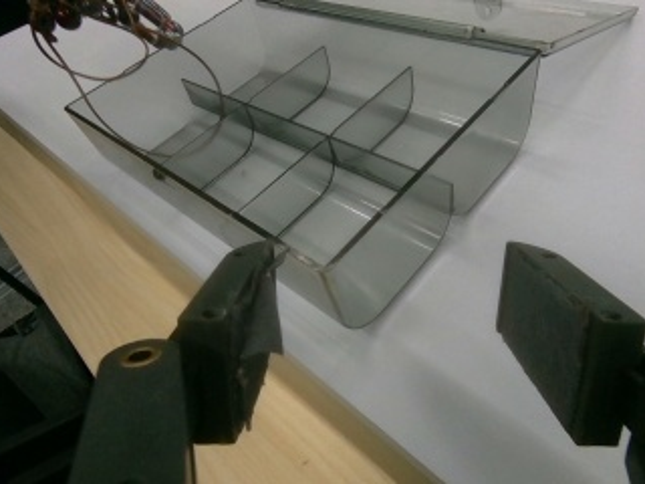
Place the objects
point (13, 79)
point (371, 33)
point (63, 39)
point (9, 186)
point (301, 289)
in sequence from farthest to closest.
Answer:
point (63, 39) → point (13, 79) → point (9, 186) → point (371, 33) → point (301, 289)

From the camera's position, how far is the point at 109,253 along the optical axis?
243 millimetres

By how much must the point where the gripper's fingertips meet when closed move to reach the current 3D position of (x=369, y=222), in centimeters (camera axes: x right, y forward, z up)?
(-0.2, 1.3, 1.2)

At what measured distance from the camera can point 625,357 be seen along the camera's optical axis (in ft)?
0.206

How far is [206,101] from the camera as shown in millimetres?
250

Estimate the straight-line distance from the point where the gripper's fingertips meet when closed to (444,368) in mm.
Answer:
52

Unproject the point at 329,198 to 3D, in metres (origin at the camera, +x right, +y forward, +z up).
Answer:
(0.003, 0.191, 0.019)

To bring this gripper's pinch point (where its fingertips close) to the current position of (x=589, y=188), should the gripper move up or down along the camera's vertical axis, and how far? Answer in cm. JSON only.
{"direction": "up", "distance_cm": 2.8}

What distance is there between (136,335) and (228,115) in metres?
0.117

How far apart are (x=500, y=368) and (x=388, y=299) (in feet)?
0.142

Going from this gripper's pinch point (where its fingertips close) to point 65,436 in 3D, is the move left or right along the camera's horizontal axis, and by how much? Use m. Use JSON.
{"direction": "left", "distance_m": 0.052}

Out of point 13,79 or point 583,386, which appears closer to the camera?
point 583,386

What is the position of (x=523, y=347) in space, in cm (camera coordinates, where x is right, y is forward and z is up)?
(4.1, 8.6, -2.1)

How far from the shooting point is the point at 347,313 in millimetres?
139

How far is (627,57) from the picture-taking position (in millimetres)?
215

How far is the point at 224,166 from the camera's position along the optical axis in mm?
228

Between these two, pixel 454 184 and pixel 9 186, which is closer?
pixel 454 184

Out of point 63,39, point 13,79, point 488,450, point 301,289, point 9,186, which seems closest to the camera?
point 488,450

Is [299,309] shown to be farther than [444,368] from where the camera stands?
Yes

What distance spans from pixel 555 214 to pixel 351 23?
134 millimetres

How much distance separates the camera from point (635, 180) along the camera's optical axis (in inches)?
6.60

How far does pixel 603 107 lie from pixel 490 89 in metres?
0.061

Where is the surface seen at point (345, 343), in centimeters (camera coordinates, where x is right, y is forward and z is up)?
(0.8, 15.4, -3.6)

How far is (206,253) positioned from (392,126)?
0.351 feet

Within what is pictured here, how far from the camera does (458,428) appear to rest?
12.8 cm

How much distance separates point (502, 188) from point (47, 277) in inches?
9.35

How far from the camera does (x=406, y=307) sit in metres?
0.158
